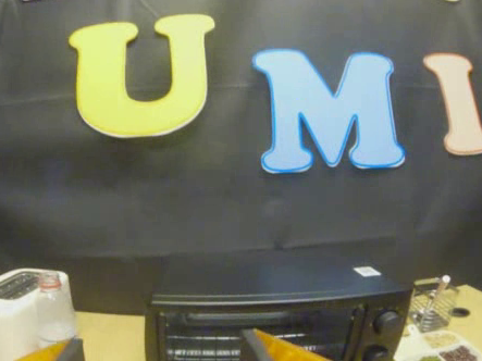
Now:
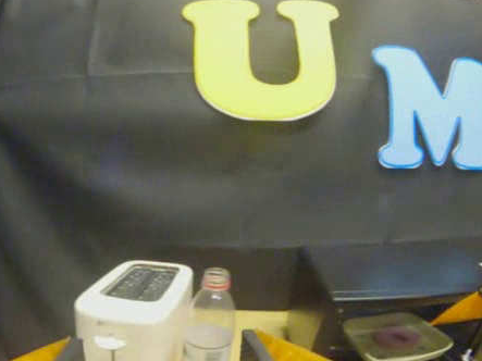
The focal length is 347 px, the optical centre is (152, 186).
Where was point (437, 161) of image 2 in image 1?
[331, 162]
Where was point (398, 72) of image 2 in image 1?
[281, 76]
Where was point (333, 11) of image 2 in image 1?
[210, 22]
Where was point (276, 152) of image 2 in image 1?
[154, 165]
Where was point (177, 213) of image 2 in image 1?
[67, 226]
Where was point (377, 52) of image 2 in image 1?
[258, 58]
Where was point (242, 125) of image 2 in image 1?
[121, 142]
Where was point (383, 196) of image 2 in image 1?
[271, 201]
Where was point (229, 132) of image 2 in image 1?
[111, 149]
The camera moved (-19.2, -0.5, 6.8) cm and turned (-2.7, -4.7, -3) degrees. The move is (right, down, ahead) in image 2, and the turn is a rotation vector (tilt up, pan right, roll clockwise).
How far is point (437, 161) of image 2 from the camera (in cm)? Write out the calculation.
In image 1: (331, 162)
Lens distortion: too large to triangulate
Estimated depth ≈ 60.0 cm
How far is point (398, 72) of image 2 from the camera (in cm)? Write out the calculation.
In image 1: (281, 76)
Lens distortion: too large to triangulate
Estimated depth ≈ 61.4 cm
